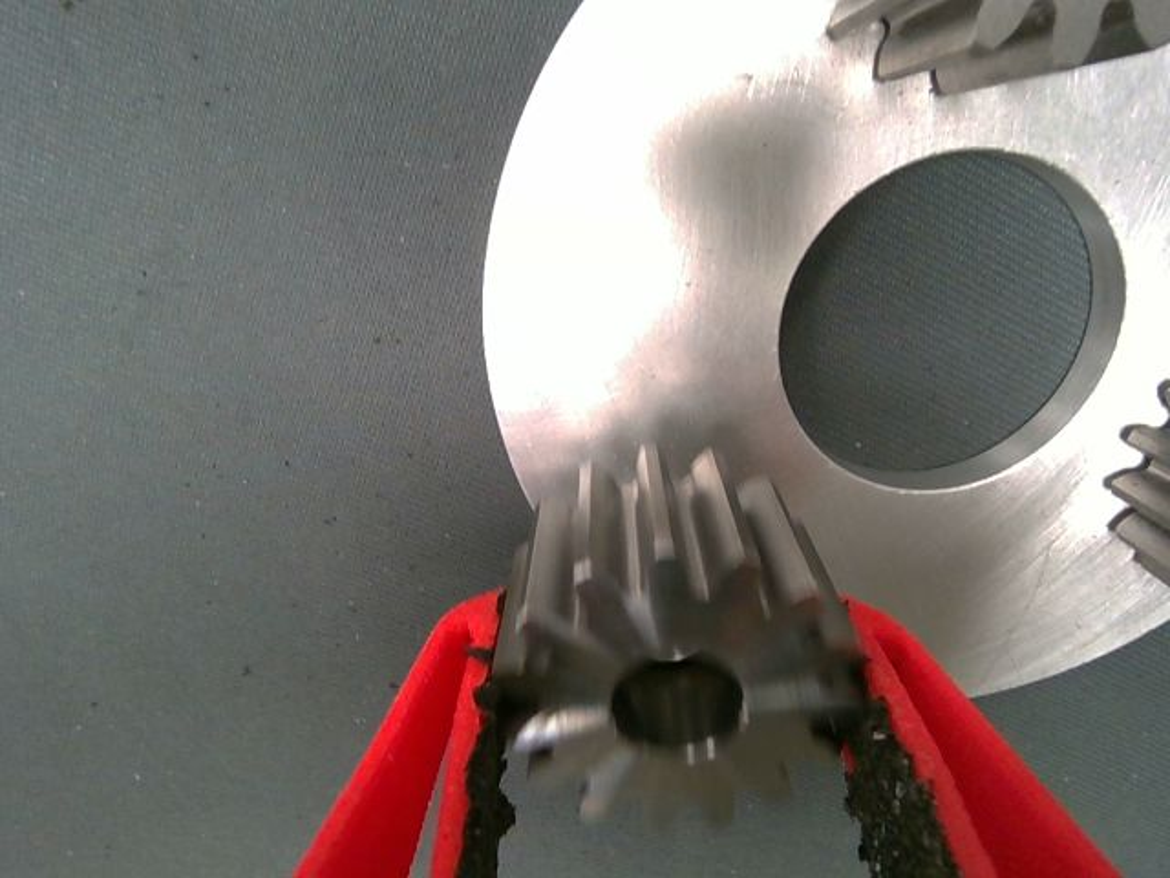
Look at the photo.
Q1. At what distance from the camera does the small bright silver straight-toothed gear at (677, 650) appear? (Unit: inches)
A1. about 3.0 inches

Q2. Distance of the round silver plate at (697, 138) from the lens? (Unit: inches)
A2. about 3.8 inches

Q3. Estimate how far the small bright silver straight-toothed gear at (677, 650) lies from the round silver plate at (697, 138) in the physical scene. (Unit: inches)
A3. about 2.6 inches

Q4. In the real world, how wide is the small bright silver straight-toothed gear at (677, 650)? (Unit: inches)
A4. about 1.4 inches

